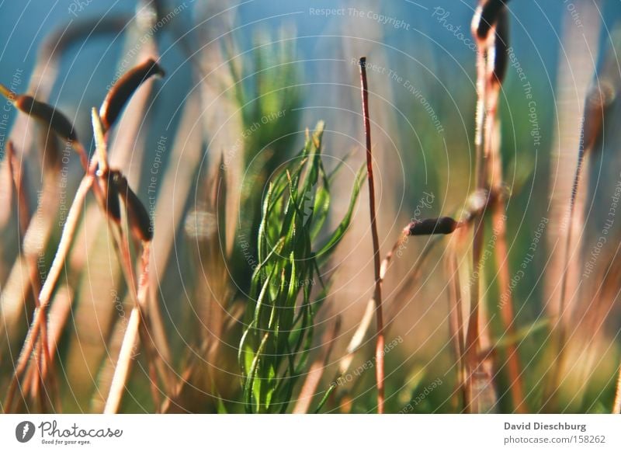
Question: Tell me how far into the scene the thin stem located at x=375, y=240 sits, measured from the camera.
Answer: about 4.2 cm

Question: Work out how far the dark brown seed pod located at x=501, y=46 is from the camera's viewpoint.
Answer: about 4.2 cm

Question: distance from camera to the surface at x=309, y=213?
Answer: about 4.1 cm

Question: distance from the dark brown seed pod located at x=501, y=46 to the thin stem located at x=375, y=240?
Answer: about 1.1 cm

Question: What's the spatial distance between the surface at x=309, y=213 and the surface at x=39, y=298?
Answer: about 1.4 cm

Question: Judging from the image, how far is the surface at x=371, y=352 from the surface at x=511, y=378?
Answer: about 0.7 cm

